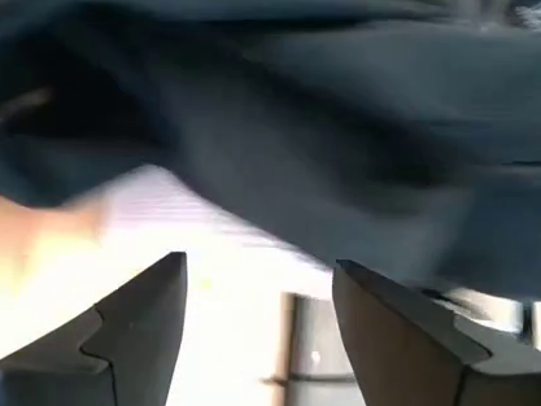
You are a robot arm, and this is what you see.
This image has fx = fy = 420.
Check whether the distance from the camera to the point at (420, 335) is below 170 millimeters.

Yes

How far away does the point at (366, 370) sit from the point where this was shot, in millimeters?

93

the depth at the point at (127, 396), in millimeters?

63

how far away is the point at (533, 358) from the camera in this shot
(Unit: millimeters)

63

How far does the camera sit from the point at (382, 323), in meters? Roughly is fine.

0.09

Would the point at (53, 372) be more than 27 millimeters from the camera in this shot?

Yes

